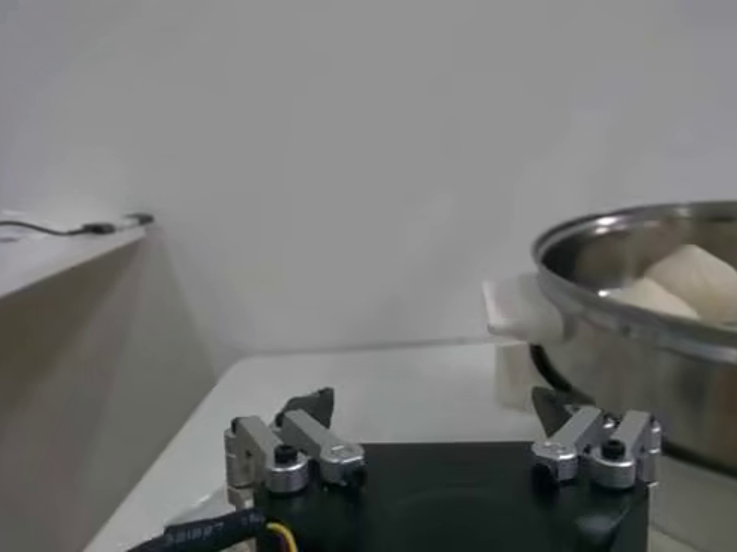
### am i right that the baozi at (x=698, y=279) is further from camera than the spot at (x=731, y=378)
yes

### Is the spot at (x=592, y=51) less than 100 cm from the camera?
yes

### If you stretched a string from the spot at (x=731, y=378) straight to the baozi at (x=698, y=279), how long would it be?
180 mm

